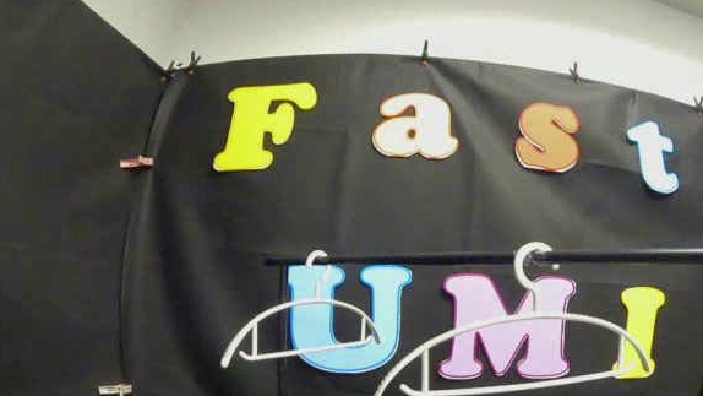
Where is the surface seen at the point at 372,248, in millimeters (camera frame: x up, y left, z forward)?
(-148, -55, 1011)

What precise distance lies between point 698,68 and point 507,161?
1.260 metres

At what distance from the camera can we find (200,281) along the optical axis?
1.011 metres

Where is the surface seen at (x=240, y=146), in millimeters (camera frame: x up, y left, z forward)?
(186, 336, 1153)

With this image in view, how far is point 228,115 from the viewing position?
1.203m

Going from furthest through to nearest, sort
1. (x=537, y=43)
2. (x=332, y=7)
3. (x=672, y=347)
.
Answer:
(x=332, y=7) → (x=537, y=43) → (x=672, y=347)

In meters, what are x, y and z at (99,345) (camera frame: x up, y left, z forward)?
(-0.388, 0.700, 0.826)

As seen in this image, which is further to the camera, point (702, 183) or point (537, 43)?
point (537, 43)

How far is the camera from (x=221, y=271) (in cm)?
102.4

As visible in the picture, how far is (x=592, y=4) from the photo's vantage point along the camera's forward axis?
1.361 meters

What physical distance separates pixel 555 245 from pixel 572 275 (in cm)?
10.8

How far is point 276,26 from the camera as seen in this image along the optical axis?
161.6 centimetres

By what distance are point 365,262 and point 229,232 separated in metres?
0.569

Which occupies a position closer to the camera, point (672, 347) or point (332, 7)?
point (672, 347)

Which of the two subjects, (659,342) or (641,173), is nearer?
(659,342)

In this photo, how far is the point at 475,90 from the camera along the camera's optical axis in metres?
1.172

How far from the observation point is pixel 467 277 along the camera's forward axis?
91.3 centimetres

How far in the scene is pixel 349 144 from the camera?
1131mm

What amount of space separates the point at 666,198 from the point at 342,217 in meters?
1.005

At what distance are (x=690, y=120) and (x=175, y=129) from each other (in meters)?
1.784

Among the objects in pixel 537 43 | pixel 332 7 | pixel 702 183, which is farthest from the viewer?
pixel 332 7

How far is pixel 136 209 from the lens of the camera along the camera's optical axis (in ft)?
3.502

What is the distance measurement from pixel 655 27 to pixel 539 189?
1274 mm
